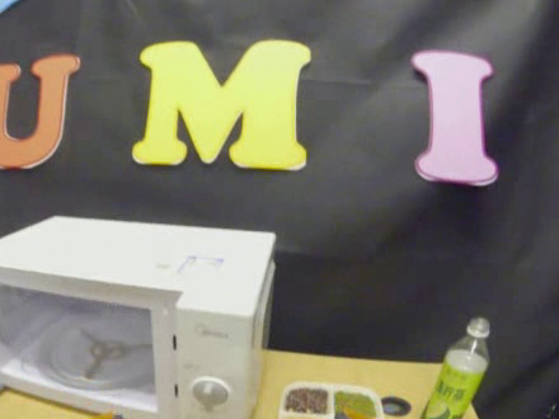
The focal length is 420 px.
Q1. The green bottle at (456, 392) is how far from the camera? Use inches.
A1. 17.4

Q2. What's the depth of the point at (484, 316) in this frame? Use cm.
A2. 77.4

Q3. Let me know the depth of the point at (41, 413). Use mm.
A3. 433

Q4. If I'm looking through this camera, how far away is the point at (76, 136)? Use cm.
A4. 80.9

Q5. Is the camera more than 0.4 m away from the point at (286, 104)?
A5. yes

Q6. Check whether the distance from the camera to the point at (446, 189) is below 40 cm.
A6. no

